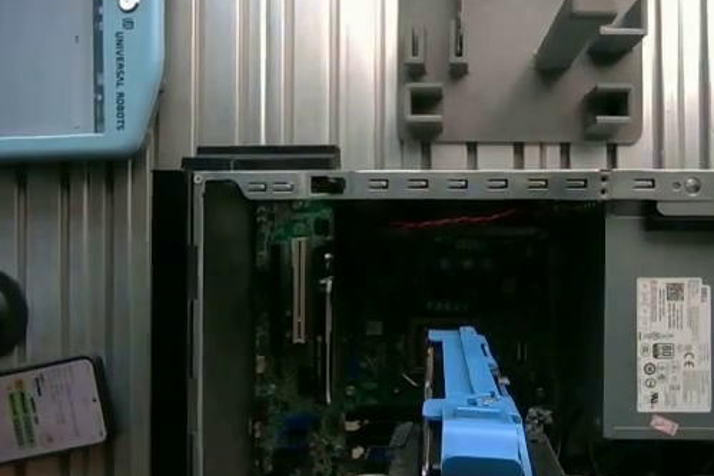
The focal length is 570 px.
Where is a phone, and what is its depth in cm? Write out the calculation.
Pixel: (42, 410)
Edge pixels: (30, 365), (47, 455)
Size in pixels = sqrt((47 - 30)^2 + (455 - 365)^2) = 92 px
Real size ≈ 7.9 cm
Depth = focal length * real size / size in pixels = 570 * 7.9 / 92 = 48.9 cm
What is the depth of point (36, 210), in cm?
49.2
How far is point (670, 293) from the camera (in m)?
0.324
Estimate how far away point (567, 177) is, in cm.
31.2
